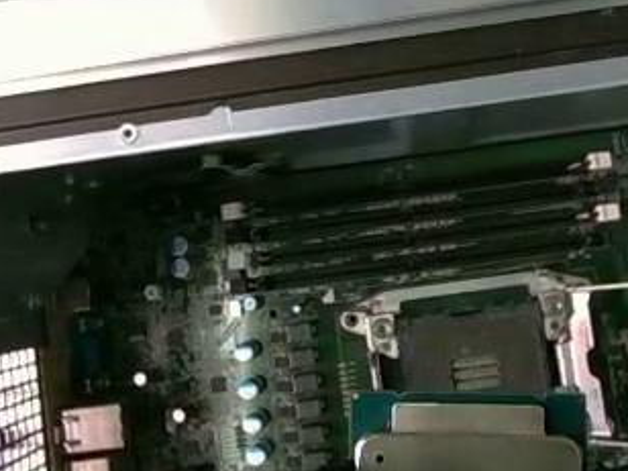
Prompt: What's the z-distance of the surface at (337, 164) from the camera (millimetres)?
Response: 337mm

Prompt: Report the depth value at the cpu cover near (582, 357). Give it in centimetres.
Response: 31.3cm

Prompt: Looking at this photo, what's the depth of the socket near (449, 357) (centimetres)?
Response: 32.7cm

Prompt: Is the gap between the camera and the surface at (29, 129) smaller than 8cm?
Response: no

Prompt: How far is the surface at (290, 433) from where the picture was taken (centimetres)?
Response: 33.7cm

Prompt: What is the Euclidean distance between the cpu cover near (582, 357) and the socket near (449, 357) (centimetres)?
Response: 5.2cm

